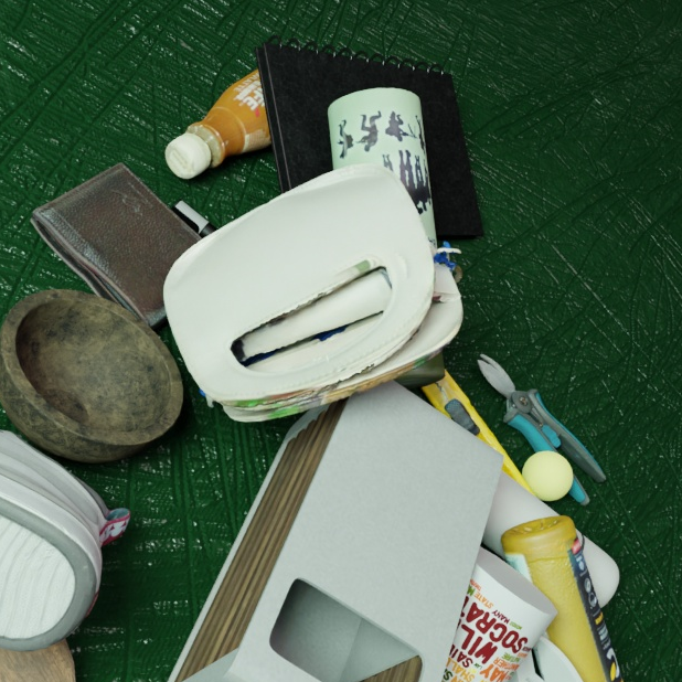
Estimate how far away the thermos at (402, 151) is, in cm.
79.6
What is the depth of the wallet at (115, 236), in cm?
74.0
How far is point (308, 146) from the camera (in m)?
0.873
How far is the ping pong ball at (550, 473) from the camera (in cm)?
81.6
